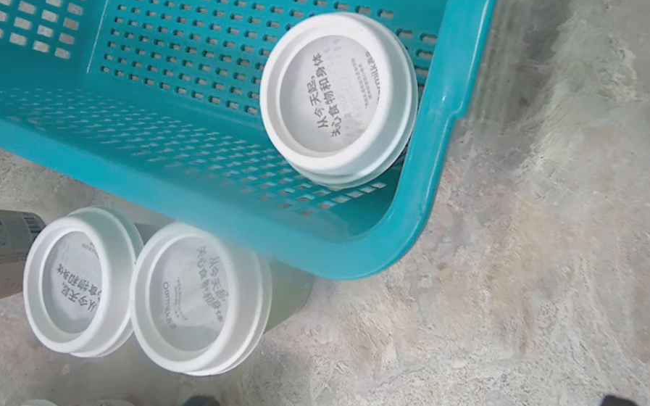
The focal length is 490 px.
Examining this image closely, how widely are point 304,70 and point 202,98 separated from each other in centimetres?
14.2

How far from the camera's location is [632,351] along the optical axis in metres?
0.219

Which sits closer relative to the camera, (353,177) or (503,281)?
(353,177)

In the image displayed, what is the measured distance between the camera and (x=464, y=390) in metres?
0.259

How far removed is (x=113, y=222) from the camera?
283mm

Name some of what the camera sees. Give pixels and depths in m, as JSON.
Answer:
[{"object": "teal basket", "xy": [456, 55], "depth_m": 0.157}]

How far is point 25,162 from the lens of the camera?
0.437 meters

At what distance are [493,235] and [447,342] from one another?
59mm

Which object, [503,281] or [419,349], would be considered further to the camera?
[419,349]

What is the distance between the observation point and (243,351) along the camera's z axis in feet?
0.801

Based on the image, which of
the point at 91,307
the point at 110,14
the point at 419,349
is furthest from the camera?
the point at 110,14

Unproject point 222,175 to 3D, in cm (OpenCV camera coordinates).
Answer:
(-4.5, -1.3, 23.9)

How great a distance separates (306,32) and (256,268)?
10.3 cm

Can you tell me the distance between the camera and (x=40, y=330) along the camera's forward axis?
0.964 feet

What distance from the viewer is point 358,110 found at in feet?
0.701

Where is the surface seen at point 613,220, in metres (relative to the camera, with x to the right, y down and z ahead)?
(0.142, 0.009, 0.222)

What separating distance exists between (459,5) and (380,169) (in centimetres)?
7.5

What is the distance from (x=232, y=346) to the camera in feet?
0.790
